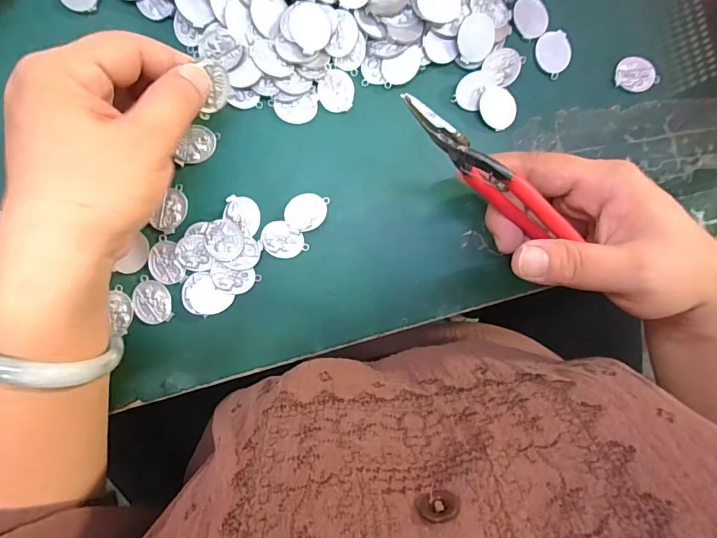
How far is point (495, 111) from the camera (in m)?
0.264
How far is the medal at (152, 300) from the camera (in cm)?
25.5
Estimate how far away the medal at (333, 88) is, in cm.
26.0
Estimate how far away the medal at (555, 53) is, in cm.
26.7
